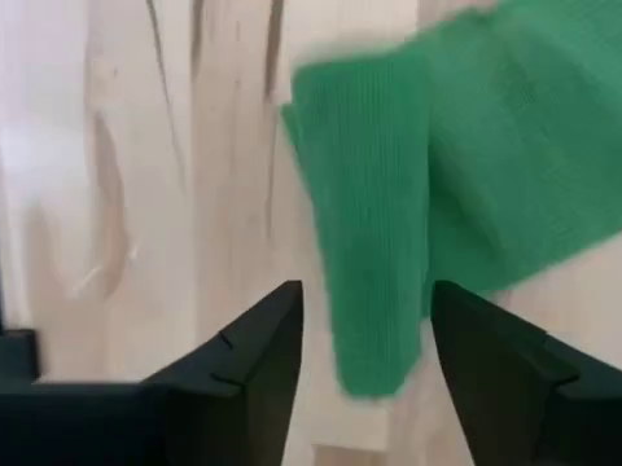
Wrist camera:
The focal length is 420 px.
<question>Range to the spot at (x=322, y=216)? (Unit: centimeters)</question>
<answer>12.8</answer>
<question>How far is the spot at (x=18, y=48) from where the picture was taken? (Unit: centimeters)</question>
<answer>18.7</answer>
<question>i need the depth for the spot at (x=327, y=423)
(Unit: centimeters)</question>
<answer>19.3</answer>
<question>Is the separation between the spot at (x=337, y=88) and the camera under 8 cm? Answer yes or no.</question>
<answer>no</answer>
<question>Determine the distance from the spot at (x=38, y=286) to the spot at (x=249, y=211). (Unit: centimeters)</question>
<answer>11.6</answer>
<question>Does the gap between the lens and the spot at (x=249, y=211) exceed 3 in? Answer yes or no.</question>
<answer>yes</answer>
